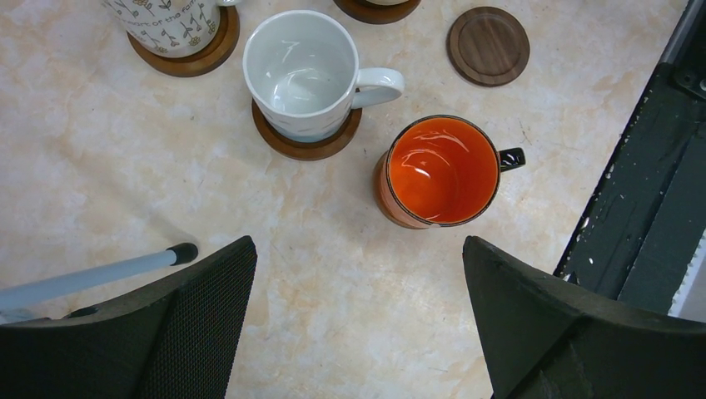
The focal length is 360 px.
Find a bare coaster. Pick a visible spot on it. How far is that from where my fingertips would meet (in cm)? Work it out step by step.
Where the fingertips would meet: at (358, 246), depth ≈ 14.9 cm
Bare coaster: at (487, 46), depth ≈ 38.3 cm
Ahead = object depth − fingertip depth = 38.3 − 14.9 = 23.4 cm
Right of the fingertips ≈ 13.8 cm
Down from the fingertips ≈ -18.4 cm
Straight-line distance = √(ahead² + right² + down²) = √(23.4² + 13.8² + (-18.4)²) = 32.8 cm
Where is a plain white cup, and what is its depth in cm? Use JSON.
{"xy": [301, 74], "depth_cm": 35.8}
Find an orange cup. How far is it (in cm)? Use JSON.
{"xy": [438, 169], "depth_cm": 36.0}
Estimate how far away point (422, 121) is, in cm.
27.8
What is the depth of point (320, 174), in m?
0.36
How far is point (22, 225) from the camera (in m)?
0.34
